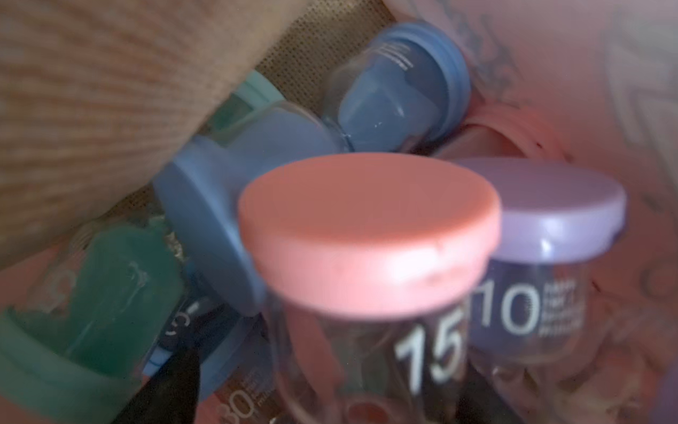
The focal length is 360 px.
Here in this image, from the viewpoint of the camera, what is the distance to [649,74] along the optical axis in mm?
76

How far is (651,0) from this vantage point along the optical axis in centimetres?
6.7

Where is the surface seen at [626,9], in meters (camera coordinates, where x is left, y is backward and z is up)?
(-0.056, -0.071, 0.038)

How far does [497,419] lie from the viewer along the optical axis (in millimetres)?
78

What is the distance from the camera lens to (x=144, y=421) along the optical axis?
0.249 feet

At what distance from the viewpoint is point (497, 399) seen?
3.31 inches

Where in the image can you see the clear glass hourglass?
[368,236]

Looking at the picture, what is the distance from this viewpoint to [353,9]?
140mm

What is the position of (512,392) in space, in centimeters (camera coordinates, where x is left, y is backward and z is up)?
(-4.9, -11.3, -4.7)

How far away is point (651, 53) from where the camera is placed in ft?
0.24

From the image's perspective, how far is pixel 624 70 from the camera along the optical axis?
8.0cm
